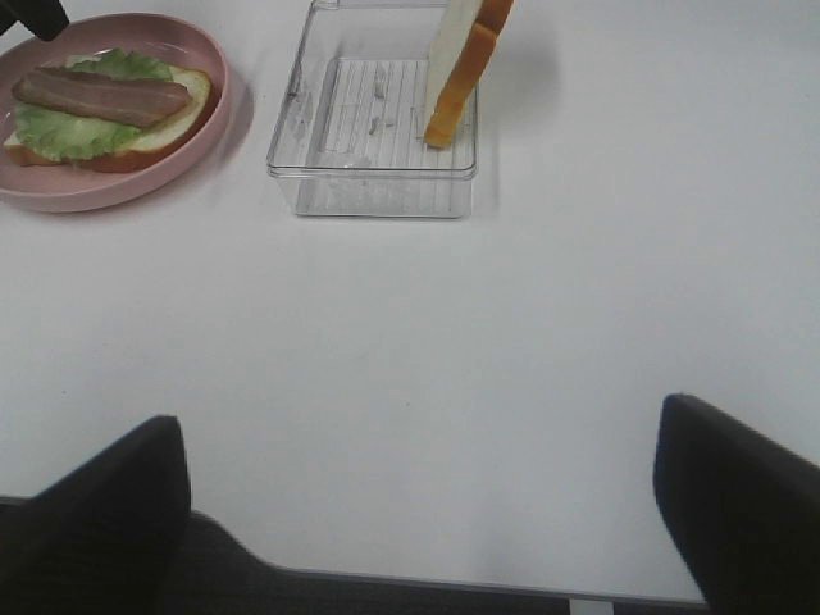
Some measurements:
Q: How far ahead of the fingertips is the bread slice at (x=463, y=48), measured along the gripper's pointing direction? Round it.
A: approximately 31 cm
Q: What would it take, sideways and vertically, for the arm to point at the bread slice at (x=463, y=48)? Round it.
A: 4 cm to the right / 7 cm up
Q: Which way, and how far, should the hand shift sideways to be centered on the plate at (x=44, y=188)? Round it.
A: 25 cm to the left
